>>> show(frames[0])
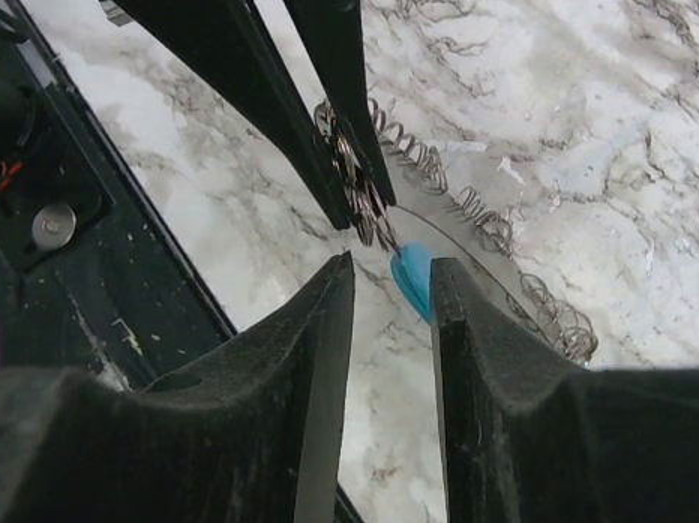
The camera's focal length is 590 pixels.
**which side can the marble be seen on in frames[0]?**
right

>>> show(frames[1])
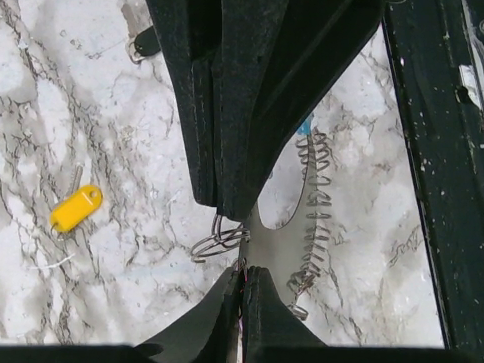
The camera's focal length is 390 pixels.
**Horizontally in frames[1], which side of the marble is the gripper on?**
right

